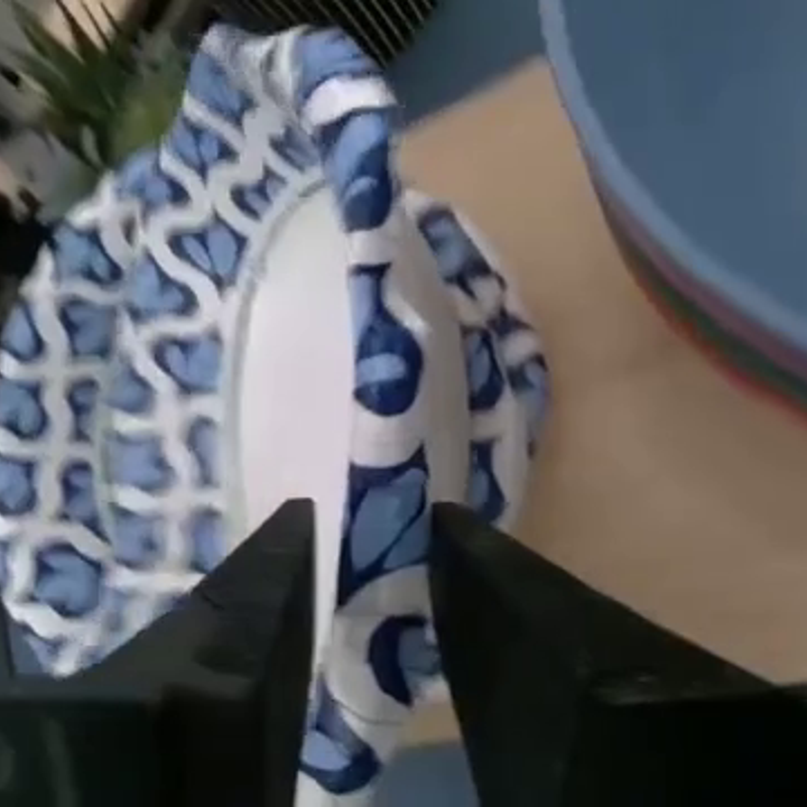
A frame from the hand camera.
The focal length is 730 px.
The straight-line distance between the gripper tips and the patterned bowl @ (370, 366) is 26 millimetres.
